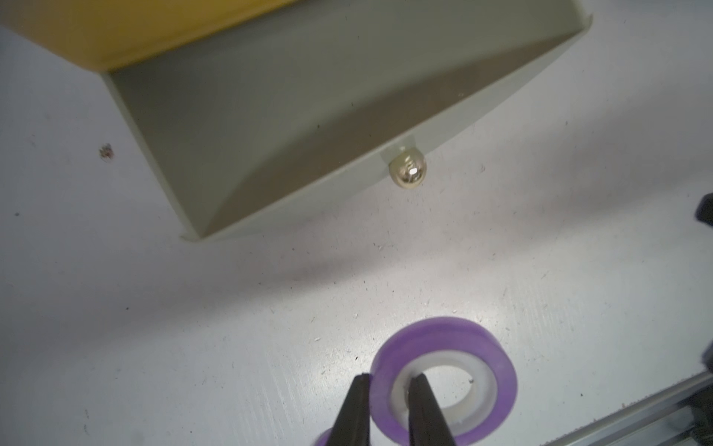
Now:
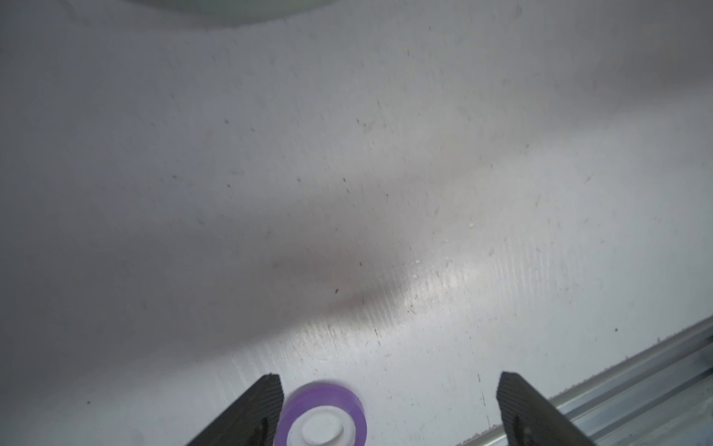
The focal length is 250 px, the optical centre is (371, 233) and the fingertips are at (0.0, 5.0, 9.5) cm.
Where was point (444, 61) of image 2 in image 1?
[433, 204]
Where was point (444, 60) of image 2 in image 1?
[433, 203]
